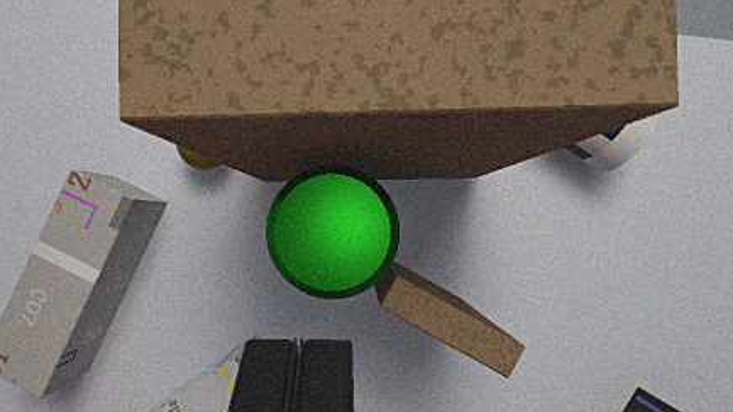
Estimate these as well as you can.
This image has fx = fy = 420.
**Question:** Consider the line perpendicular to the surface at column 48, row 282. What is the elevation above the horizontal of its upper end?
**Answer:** 90°

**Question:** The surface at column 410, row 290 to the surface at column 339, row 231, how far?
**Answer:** 4 centimetres

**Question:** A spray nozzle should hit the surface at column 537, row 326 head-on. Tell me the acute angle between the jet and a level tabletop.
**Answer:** 90°

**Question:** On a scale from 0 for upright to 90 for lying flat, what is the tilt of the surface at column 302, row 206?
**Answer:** 90°

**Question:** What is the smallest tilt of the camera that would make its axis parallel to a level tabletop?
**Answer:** 88°

